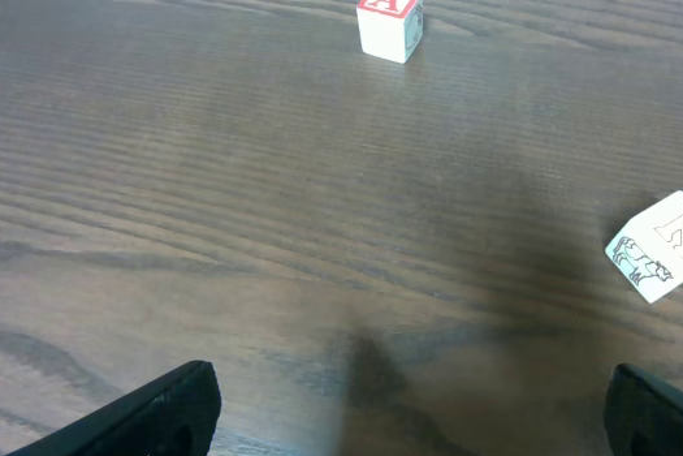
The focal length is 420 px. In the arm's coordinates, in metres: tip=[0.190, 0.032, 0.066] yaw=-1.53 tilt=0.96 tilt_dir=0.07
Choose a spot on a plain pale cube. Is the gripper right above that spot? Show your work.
Plain pale cube: pixel (383, 46)
Where the gripper would land: (408, 420)
Offset right in the picture ≈ -0.018 m
Offset up in the picture ≈ 0.206 m
Picture right, in the arm's axes = (cos(yaw), sin(yaw)) = (cos(-1.53), sin(-1.53)) = (0.041, -0.999)
Picture up, in the arm's axes = (-sin(yaw), cos(yaw)) = (0.999, 0.041)
Move = offset right · picture right + offset up · picture up = -0.018 · (0.041, -0.999) + 0.206 · (0.999, 0.041) = (0.205, 0.026) m
Target = tip + move = (0.190, 0.032) + (0.205, 0.026) = (0.395, 0.058) m
Length of the move = √(0.205² + 0.026²) = 0.207 m
Lined up (within 0.02 m)? 0.207 ≥ 0.02, so no
